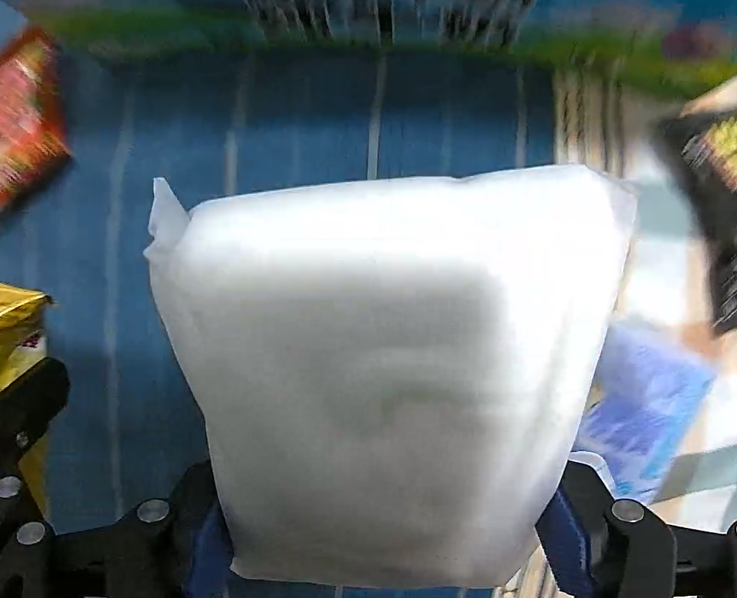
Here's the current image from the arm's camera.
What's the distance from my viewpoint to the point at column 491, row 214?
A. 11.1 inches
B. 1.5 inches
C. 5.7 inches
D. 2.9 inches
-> D. 2.9 inches
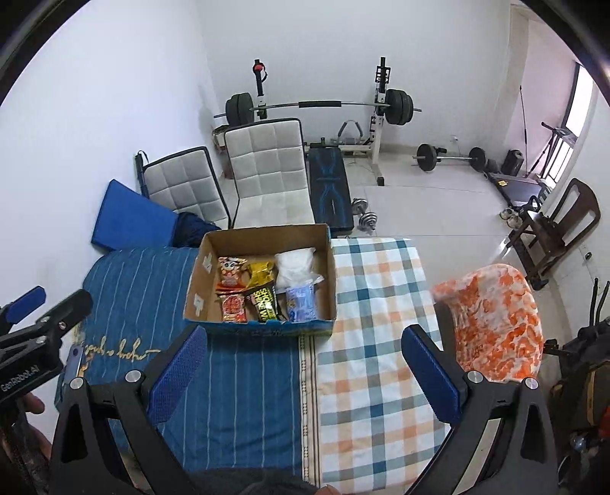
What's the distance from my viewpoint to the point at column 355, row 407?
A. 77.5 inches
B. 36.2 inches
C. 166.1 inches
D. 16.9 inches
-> D. 16.9 inches
